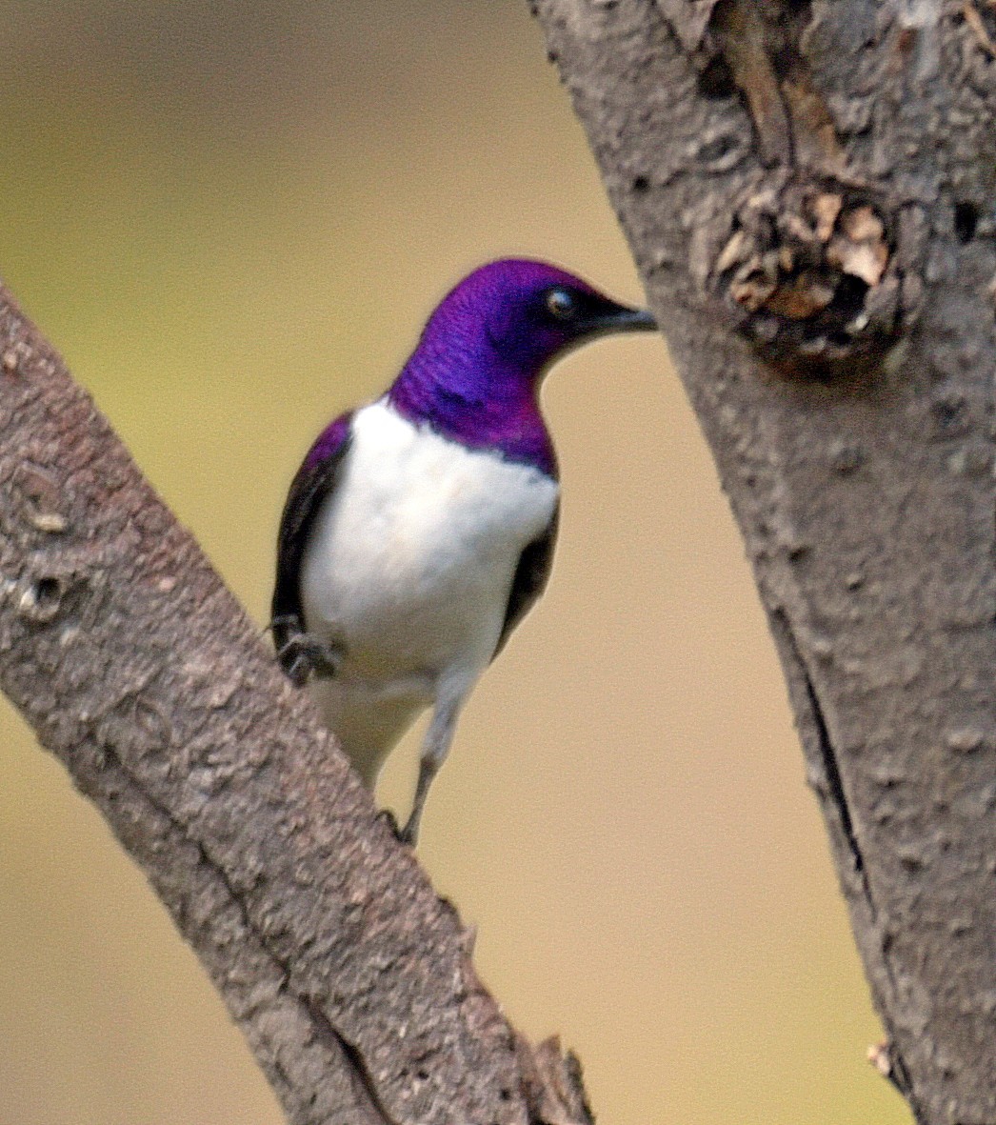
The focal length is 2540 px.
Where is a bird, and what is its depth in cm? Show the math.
Pixel: (433, 515)
Opposite edges: (343, 750), (536, 263)
Span in pixels = sqrt((536 - 343)^2 + (750 - 263)^2) = 524 px
Real span: about 12.0 cm
Depth = focal length * real span / span in pixels = 2540 * 12.0 / 524 = 58.2 cm
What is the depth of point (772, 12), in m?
0.36
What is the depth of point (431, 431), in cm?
57.6
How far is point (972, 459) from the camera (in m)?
0.37
